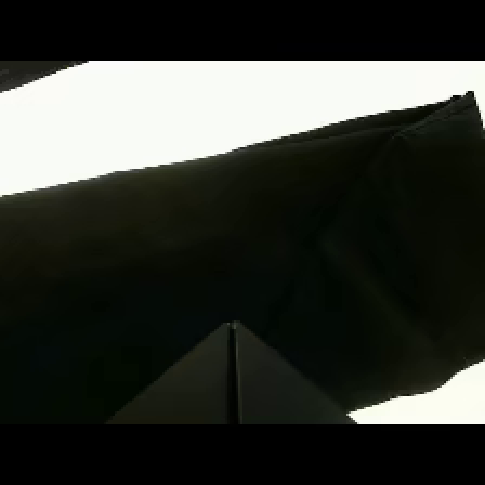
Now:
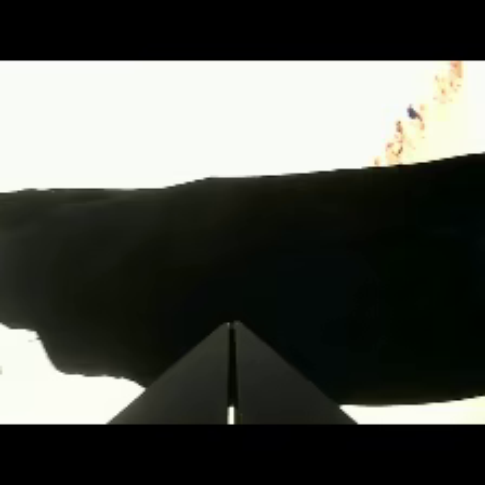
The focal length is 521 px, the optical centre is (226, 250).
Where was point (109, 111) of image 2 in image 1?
[226, 131]
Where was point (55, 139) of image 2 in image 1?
[164, 151]
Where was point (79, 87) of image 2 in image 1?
[200, 100]
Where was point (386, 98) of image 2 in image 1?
out of view
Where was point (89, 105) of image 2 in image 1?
[207, 121]
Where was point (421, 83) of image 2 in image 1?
out of view
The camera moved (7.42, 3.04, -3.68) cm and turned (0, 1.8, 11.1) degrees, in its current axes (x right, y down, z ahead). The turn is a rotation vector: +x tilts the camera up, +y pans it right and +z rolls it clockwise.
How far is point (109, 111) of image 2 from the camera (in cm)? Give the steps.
Match in image 1: (226, 131)
Lens distortion: small
Corrected for the turn = (226, 131) rotated by (0, -1.8, -11.1) degrees = (187, 135)
Parallax in x = 187 − 109 = 78 px
Pixels from centre = 187 − 226 = -39 px
Depth = (focal length × move right − pixels from centre × move ahead) / parallax = (521 × 7.42 − (-39) × (-3.68)) / 78 = (3865.82 − 143.52) / 78 = 3722.3 / 78 = 47.7 cm
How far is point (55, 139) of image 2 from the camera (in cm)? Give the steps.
Match in image 1: (164, 151)
Lens distortion: small
Corrected for the turn = (164, 151) rotated by (0, -1.8, -11.1) degrees = (129, 166)
Parallax in x = 129 − 55 = 74 px
Pixels from centre = 129 − 226 = -97 px
Depth = (focal length × move right − pixels from centre × move ahead) / parallax = (521 × 7.42 − (-97) × (-3.68)) / 74 = (3865.82 − 356.96) / 74 = 3508.86 / 74 = 47.4 cm
